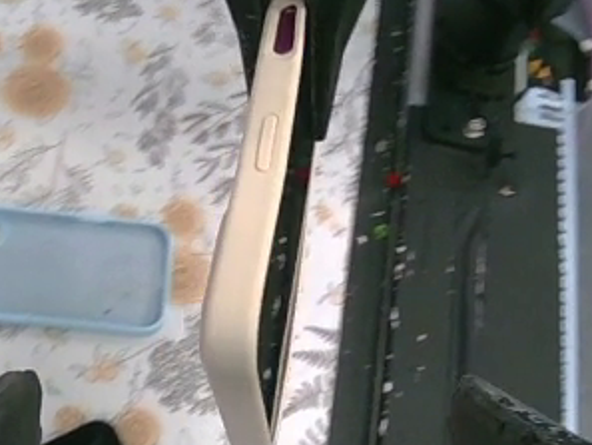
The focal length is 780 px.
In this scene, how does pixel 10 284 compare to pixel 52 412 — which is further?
pixel 10 284

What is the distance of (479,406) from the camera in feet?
0.419

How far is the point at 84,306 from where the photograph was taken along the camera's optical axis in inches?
18.75

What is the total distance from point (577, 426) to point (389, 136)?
0.799 ft

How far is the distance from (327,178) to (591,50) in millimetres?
259

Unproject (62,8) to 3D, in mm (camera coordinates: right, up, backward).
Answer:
(-174, 158, -584)

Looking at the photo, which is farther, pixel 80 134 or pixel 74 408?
pixel 80 134

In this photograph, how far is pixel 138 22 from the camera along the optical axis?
59.1 centimetres

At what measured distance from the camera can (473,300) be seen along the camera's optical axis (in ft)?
1.749

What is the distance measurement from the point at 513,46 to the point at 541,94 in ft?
0.171

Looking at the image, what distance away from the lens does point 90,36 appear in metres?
0.577

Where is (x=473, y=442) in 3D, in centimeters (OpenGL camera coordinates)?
(3.0, -3.7, -13.0)

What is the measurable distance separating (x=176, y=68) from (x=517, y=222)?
10.66 inches

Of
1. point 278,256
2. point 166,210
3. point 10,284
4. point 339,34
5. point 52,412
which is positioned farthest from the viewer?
point 166,210

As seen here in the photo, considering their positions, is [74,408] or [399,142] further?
[399,142]

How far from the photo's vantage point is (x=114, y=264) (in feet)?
1.619

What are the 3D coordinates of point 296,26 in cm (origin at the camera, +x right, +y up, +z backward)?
(0.0, 5.2, -21.6)

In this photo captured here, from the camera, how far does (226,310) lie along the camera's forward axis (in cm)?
16.8

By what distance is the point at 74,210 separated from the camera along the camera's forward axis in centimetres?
50.9

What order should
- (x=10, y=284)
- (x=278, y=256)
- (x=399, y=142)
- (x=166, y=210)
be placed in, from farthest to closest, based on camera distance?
(x=399, y=142) > (x=166, y=210) > (x=10, y=284) > (x=278, y=256)

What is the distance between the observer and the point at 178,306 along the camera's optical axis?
49.1 cm

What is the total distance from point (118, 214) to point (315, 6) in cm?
32.4

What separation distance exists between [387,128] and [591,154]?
0.158 metres
